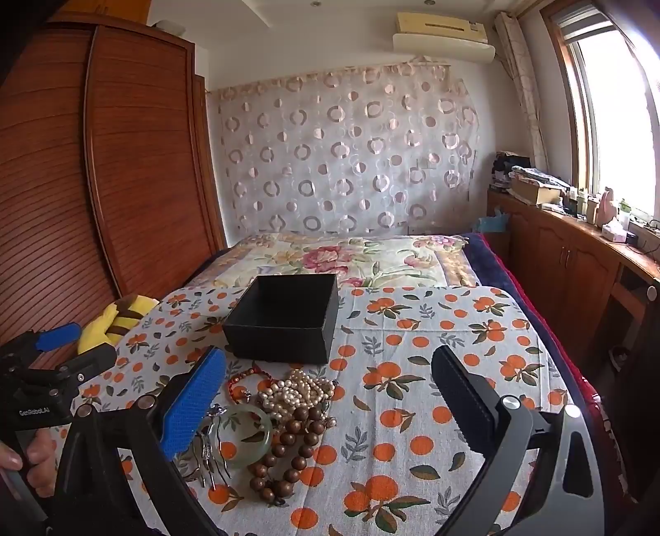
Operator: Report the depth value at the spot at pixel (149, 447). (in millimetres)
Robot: Around 43 mm.
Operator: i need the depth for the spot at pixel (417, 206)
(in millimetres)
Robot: Close to 2003 mm.
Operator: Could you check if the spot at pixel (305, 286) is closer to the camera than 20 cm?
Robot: no
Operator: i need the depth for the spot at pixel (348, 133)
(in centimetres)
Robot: The depth is 183.1 cm.
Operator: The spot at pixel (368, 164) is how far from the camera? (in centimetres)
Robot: 192.5 cm, roughly.
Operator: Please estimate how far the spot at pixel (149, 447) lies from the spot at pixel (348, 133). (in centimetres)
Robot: Straight line: 217.3 cm.
